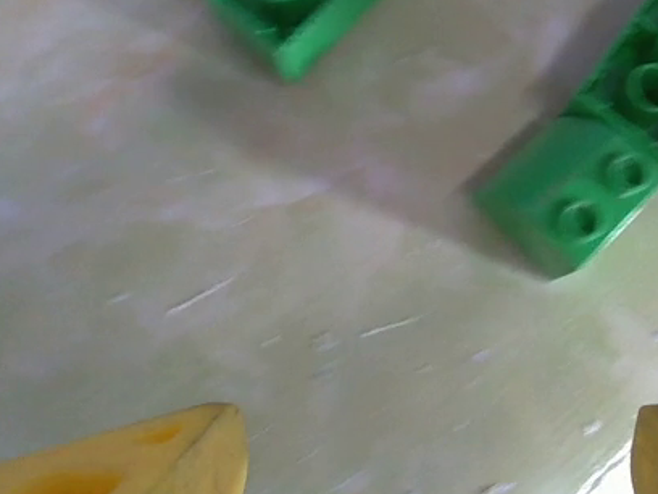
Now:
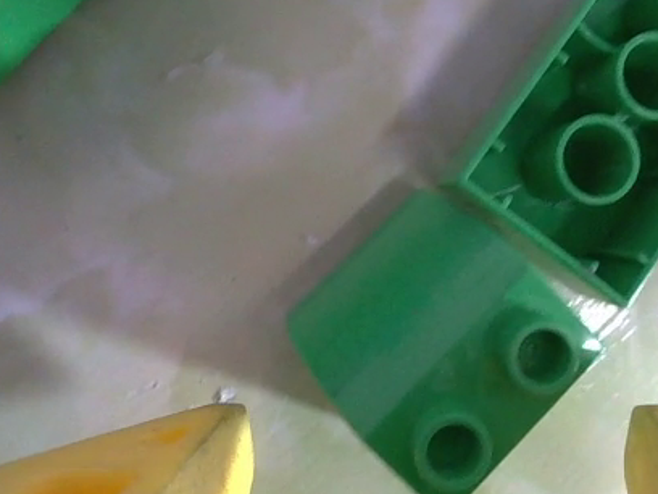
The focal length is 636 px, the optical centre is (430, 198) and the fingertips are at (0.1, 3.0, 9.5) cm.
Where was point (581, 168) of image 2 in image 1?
[649, 94]
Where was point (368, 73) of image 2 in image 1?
[513, 60]
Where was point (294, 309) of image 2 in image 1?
[473, 195]
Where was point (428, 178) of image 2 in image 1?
[551, 118]
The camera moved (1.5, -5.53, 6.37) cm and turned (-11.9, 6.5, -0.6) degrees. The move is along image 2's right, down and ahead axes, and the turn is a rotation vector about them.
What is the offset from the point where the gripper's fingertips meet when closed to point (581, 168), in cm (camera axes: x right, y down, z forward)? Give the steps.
Match in image 1: (649, 94)
Lens distortion: small
Without the rotation = (649, 94) rotated by (11.9, -6.5, 0.6) degrees = (583, -41)
Disparity in y = -41 - 168 = -209 px
Pixels from centre = -41 - 198 = -239 px
Depth = (focal length × move down - pixels from centre × move ahead) / disparity = (636 × (-5.53) - (-239) × 6.37) / (-209) = (-3517.08 - (-1522.43)) / (-209) = -1994.65 / (-209) = 9.5 cm
Right of the camera = (x - centre x) × depth / focal length = (581 - 430) × 9.5 / 636 = 2.3 cm
Down from the camera = (y - centre y) × depth / focal length = (168 - 198) × 9.5 / 636 = -0.4 cm
Offset = (right, down, depth) - fingertips = (2.3, -0.4, 9.5) - (0.1, 3.0, 9.5) = (2.2, -3.4, 0.0) cm
Between the fingers? no
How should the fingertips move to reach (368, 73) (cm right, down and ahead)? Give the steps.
Match in image 1: (513, 60)
Lens distortion: small
Without the rotation = (513, 60) rotated by (11.9, -6.5, 0.6) degrees = (446, -85)
Disparity in y = -85 - 73 = -158 px
Pixels from centre = -85 - 198 = -283 px
Depth = (focal length × move down - pixels from centre × move ahead) / disparity = (636 × (-5.53) - (-283) × 6.37) / (-158) = (-3517.08 - (-1802.71)) / (-158) = -1714.37 / (-158) = 10.9 cm
Right of the camera = (x - centre x) × depth / focal length = (368 - 430) × 10.9 / 636 = -1.1 cm
Down from the camera = (y - centre y) × depth / focal length = (73 - 198) × 10.9 / 636 = -2.1 cm
Offset = (right, down, depth) - fingertips = (-1.1, -2.1, 10.9) - (0.1, 3.0, 9.5) = (-1.2, -5.1, 1.4) cm
Between the fingers? no
